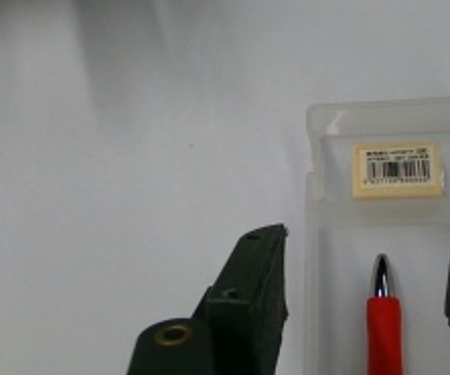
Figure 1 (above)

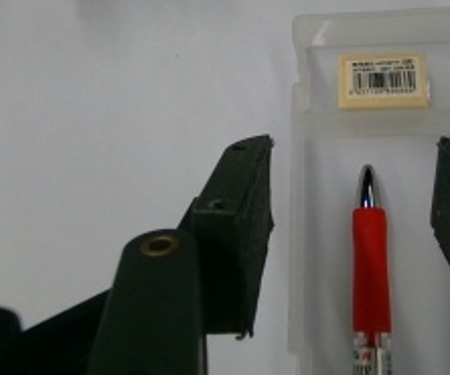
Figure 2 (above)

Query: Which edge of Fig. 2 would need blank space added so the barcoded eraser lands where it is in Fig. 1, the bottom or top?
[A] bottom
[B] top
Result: [B] top
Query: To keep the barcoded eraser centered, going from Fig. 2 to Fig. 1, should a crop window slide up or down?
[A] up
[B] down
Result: [B] down
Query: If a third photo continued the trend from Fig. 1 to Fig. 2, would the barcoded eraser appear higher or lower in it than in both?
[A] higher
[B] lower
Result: [A] higher
